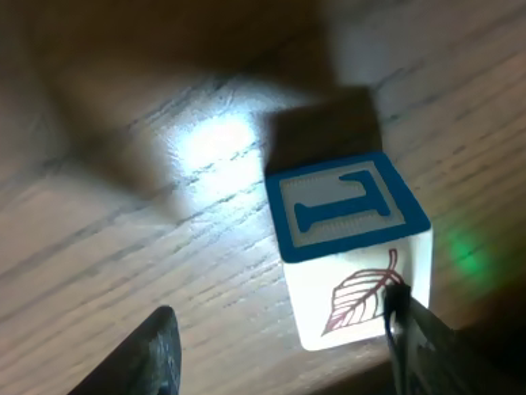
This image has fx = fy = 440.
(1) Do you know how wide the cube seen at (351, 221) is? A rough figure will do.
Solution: 29mm
